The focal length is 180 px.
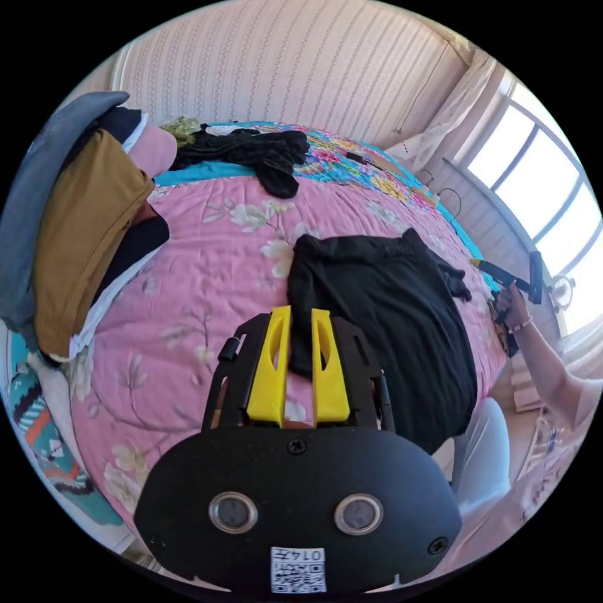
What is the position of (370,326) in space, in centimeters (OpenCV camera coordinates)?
(13.2, 3.6, 32.8)

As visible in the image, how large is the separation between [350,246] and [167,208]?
1.561 ft

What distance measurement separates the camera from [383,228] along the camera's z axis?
0.493 metres

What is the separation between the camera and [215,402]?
63 millimetres

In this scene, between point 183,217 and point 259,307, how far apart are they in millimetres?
297

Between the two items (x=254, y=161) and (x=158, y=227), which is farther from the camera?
(x=254, y=161)

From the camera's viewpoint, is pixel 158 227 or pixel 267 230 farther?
pixel 267 230

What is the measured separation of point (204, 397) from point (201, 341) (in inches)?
3.19

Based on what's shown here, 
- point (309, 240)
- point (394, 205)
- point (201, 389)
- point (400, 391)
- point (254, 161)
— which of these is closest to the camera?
point (201, 389)

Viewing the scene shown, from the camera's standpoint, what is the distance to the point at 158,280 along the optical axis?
250mm

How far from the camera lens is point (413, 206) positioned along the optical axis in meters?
0.720

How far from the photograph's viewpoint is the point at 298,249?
0.346 m

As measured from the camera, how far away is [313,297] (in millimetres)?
303

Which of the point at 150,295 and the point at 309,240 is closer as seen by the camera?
the point at 150,295

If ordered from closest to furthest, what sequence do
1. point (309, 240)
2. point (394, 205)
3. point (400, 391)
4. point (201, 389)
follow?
point (201, 389) → point (400, 391) → point (309, 240) → point (394, 205)

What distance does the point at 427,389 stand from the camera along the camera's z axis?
11.56 inches

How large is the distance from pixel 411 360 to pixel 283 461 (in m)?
0.363

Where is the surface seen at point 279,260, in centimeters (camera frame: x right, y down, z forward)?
(-4.6, -9.4, 34.0)

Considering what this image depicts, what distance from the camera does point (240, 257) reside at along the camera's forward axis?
317mm

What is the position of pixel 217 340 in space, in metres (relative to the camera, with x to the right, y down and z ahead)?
(-0.126, 0.047, 0.239)

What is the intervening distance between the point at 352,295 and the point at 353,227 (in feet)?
0.747

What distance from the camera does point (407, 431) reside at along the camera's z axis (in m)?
0.250

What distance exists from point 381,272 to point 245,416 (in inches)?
16.64
